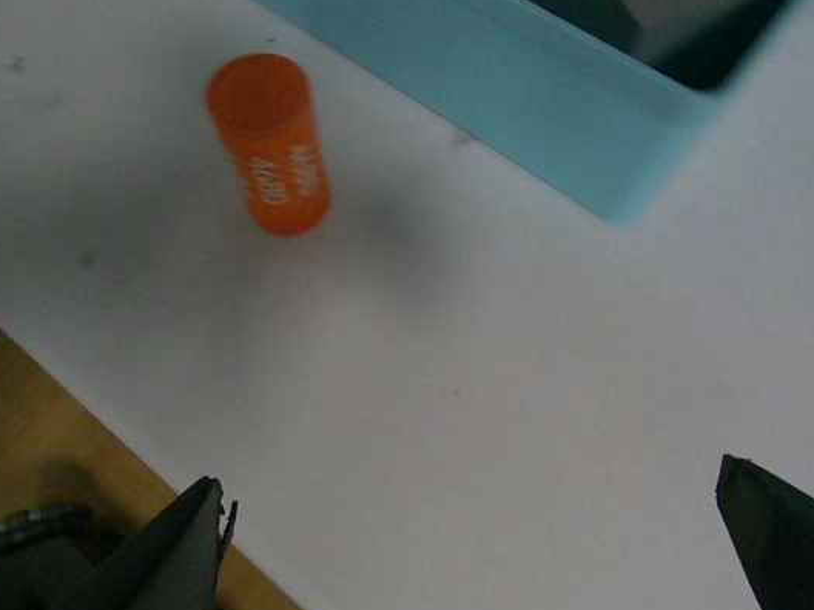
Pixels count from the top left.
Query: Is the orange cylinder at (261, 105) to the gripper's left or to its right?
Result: left
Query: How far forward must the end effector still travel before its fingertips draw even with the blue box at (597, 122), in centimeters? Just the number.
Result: 21.4
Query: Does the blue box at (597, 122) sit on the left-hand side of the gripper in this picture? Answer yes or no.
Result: no
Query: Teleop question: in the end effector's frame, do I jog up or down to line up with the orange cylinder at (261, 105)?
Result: up
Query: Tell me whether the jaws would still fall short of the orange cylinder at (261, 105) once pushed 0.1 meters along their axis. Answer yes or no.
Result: yes
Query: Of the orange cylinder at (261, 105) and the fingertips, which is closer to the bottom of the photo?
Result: the fingertips
